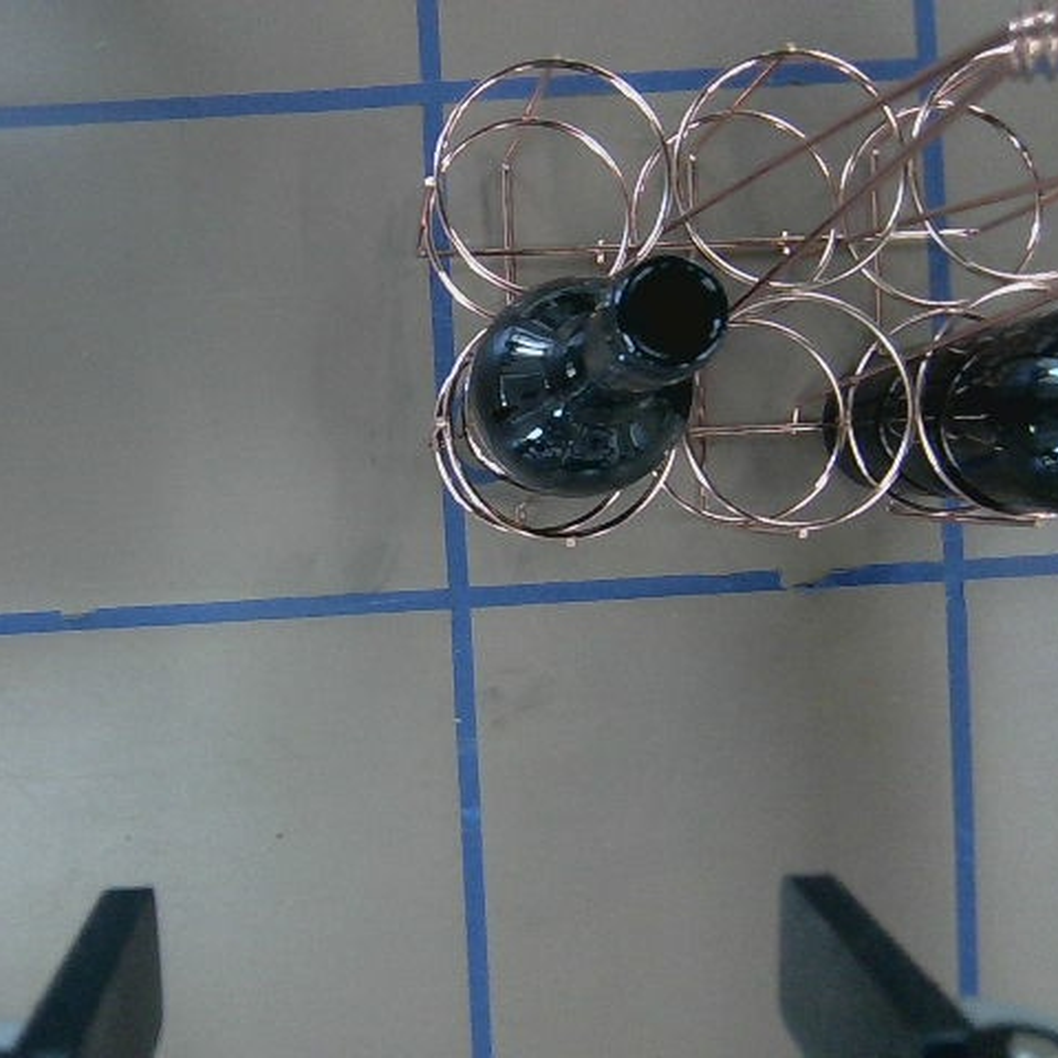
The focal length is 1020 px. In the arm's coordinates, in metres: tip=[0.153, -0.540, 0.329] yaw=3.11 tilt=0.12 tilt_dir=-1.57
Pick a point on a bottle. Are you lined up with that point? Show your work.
Bottle: at (580, 395)
Where the gripper would land: (417, 672)
Gap right in the image ≈ 0.046 m
Gap up in the image ≈ 0.102 m
Image right, in the arm's axes = (cos(yaw), sin(yaw)) = (cos(3.11), sin(3.11)) = (-1.000, 0.032)
Image up, in the arm's axes = (-sin(yaw), cos(yaw)) = (-0.032, -1.000)
Move = gap right · image right + gap up · image up = 0.046 · (-1.000, 0.032) + 0.102 · (-0.032, -1.000) = (-0.049, -0.101) m
Goal = tip + move = (0.153, -0.540) + (-0.049, -0.101) = (0.104, -0.641) m
Length of the move = √((-0.049)² + (-0.101)²) = 0.112 m
Lined up (within 0.02 m)? 0.112 ≥ 0.02, so no
